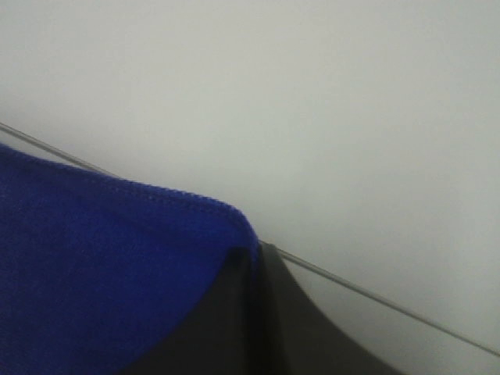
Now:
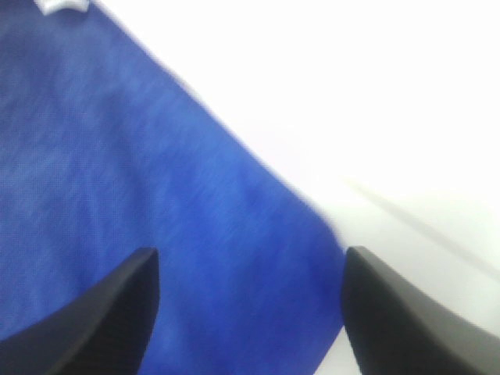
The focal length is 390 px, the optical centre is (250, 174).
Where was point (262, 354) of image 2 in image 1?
out of view
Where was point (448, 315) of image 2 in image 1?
on the gripper
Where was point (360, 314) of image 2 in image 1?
on the gripper
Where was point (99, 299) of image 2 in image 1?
on the gripper
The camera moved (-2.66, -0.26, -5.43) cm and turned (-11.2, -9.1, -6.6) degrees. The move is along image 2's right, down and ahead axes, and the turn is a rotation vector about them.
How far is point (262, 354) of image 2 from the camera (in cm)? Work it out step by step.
Match in image 1: out of view, so can't triangulate
Depth by eye ≈ 21.1 cm
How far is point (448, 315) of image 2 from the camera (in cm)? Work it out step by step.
Match in image 1: it moves with the camera, so can't triangulate
Depth by eye ≈ 8.1 cm
